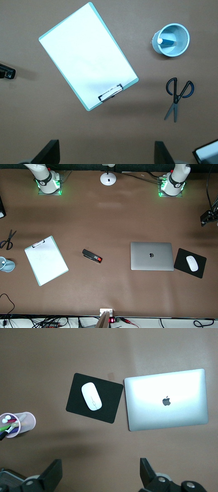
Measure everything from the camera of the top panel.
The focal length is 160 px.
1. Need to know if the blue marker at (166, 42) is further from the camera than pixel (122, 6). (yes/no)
no
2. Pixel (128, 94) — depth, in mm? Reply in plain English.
The camera depth at pixel (128, 94) is 578 mm.
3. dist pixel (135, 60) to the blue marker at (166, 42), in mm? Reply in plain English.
The distance of pixel (135, 60) from the blue marker at (166, 42) is about 128 mm.
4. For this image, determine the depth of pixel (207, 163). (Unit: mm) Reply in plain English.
The z-distance from the camera to pixel (207, 163) is 566 mm.
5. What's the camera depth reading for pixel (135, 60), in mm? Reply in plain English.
In camera coordinates, pixel (135, 60) has a depth of 557 mm.
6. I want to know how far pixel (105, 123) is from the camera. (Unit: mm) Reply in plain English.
Measured from the camera, pixel (105, 123) is 604 mm away.
